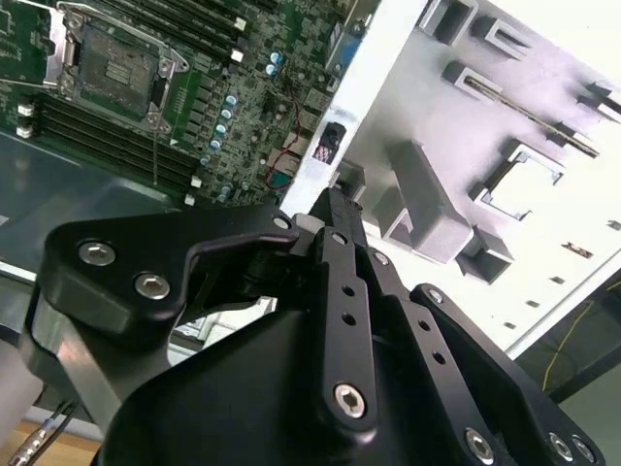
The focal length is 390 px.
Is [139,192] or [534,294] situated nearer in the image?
[139,192]

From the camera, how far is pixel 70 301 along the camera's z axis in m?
0.069

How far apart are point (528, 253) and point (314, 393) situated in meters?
0.418

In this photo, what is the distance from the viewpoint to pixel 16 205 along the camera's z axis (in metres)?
0.279

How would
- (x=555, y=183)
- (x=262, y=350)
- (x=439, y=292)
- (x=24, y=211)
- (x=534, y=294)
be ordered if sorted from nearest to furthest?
(x=262, y=350) → (x=439, y=292) → (x=24, y=211) → (x=555, y=183) → (x=534, y=294)

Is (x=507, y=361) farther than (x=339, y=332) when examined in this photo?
Yes

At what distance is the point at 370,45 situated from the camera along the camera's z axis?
156 millimetres

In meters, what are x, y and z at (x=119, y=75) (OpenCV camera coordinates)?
(-0.154, -0.126, 0.310)

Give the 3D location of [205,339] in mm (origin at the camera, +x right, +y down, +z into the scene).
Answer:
(-69, 72, 254)

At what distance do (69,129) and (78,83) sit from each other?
44 millimetres

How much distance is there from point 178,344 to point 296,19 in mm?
248

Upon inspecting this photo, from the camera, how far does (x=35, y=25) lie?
0.295 m

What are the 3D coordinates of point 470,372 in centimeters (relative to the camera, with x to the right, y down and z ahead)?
(4.3, 3.8, 10.1)

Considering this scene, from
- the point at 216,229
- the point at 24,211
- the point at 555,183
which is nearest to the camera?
the point at 216,229

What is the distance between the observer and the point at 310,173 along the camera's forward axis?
0.616 ft

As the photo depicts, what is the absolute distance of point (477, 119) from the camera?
330 millimetres

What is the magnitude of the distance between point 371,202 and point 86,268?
0.327 meters

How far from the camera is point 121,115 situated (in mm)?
327

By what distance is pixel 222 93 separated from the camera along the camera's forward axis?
0.316 metres

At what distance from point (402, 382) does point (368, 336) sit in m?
0.013

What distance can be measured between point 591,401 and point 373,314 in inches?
83.19

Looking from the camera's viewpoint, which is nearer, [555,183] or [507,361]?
[507,361]

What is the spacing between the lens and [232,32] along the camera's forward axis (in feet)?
0.949
